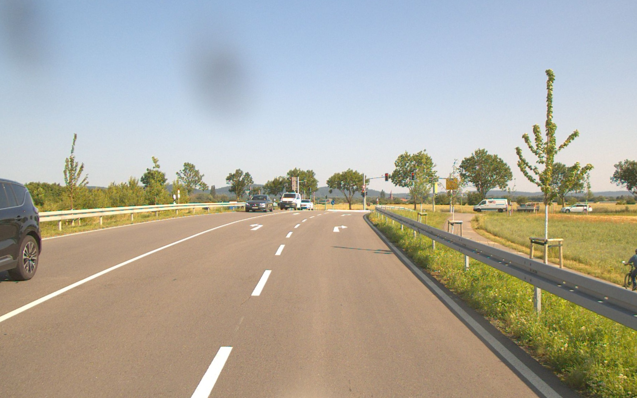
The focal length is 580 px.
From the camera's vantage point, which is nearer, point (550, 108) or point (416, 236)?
point (550, 108)

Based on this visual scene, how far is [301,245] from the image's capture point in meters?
17.6

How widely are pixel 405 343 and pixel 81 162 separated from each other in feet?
97.6

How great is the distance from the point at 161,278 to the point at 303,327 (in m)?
4.65

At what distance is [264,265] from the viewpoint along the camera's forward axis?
12.5 m

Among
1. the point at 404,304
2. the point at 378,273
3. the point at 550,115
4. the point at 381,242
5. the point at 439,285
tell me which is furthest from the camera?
the point at 381,242

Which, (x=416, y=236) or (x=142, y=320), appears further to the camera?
(x=416, y=236)

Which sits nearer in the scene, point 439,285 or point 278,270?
point 439,285

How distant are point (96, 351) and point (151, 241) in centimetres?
1287

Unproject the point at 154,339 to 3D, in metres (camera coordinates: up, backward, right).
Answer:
(-1.40, -6.13, -1.72)

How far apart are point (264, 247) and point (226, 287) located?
728 centimetres

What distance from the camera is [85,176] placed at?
32.1 metres

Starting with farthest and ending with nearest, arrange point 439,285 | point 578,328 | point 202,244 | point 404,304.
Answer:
point 202,244 → point 439,285 → point 404,304 → point 578,328

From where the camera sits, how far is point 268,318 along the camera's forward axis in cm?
734

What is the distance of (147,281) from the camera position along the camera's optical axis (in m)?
10.1

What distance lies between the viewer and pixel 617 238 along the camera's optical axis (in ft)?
140

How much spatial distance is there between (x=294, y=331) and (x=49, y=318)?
300cm

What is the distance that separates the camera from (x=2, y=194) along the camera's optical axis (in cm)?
939

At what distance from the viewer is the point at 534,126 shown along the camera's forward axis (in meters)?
14.2

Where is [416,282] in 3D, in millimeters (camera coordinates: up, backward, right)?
(-1443, -10492, 1770)

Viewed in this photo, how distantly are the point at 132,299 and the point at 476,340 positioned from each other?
4.88m

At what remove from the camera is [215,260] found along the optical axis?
13.5m

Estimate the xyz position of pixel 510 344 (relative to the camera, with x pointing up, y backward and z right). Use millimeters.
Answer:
(-1485, -6206, 2058)
